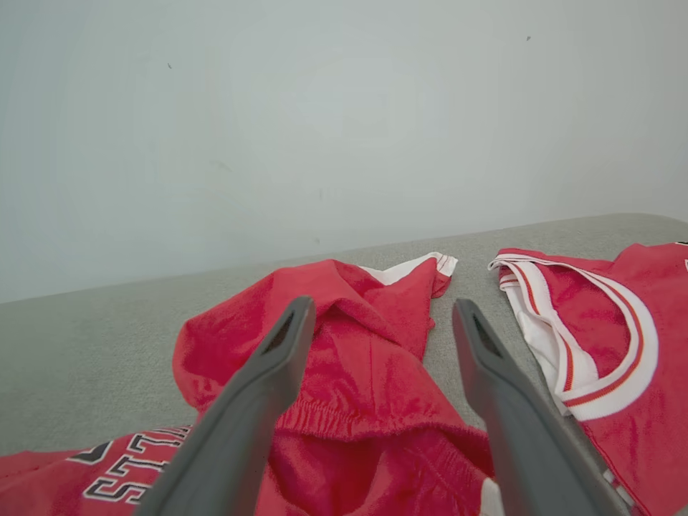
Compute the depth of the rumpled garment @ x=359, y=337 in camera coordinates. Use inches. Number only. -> 8.0
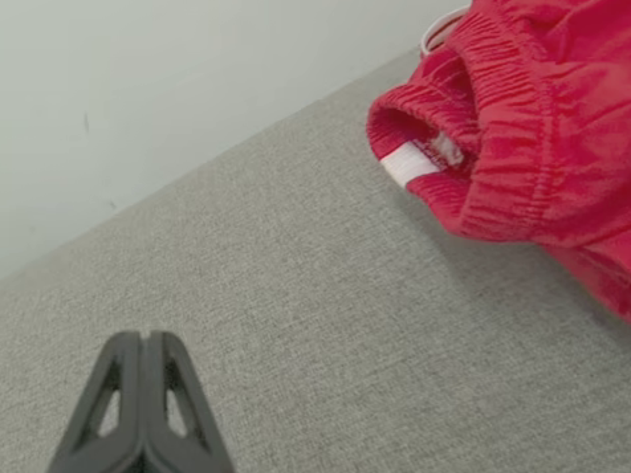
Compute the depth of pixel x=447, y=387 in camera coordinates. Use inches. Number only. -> 7.6
